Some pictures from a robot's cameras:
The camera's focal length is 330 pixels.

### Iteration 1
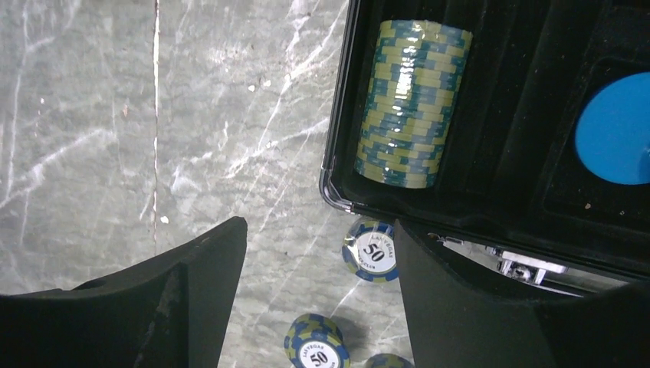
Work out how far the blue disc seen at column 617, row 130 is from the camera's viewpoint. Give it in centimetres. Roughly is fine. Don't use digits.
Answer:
fifteen centimetres
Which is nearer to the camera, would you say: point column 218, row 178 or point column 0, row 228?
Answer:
point column 218, row 178
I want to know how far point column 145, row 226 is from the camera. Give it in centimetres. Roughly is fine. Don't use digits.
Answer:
twenty-five centimetres

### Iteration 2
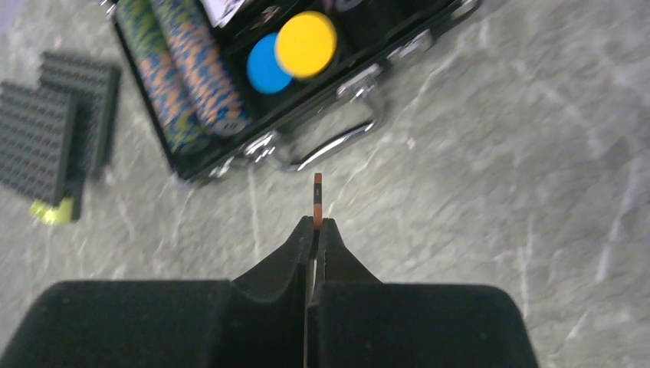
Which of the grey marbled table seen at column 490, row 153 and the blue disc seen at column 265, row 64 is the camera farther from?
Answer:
the blue disc
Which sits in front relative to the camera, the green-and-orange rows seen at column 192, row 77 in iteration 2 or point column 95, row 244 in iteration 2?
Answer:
the green-and-orange rows seen at column 192, row 77 in iteration 2
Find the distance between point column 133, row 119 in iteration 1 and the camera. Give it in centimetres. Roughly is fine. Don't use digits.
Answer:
twenty-three centimetres

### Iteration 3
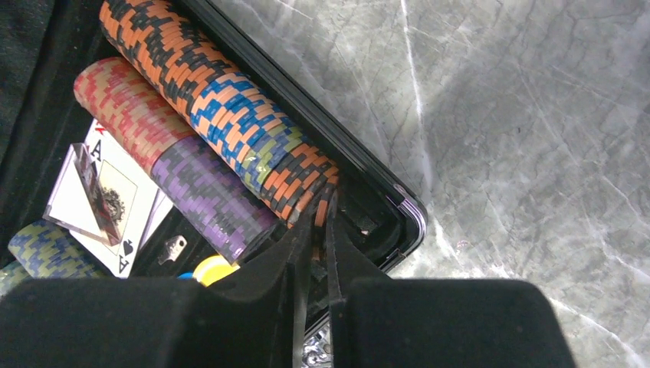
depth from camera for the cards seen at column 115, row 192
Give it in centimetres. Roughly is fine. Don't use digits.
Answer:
twenty-two centimetres
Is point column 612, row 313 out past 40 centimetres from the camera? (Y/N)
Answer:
N
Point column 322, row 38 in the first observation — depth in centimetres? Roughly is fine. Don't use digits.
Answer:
eighteen centimetres
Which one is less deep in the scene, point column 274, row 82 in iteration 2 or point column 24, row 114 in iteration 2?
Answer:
point column 274, row 82 in iteration 2
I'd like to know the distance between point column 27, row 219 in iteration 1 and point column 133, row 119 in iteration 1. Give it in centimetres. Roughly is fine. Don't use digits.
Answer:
sixteen centimetres
